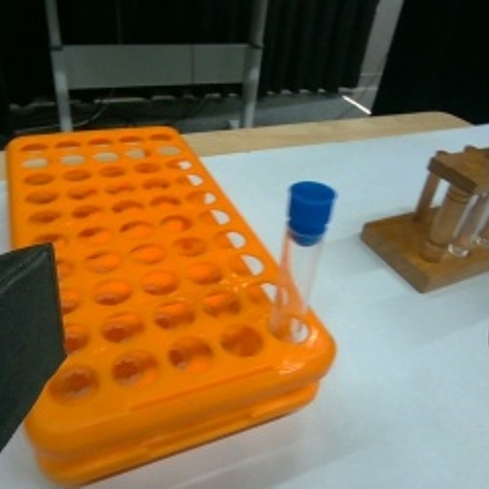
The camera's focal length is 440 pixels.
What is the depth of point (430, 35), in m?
1.318
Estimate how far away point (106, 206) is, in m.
0.256
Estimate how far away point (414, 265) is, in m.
0.298
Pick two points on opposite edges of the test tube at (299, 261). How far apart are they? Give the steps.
Real size ≈ 1.4 cm
Edges: (281, 258), (317, 264)
Size in the image = √((317 − 281)² + (264 − 258)²) = 36 px
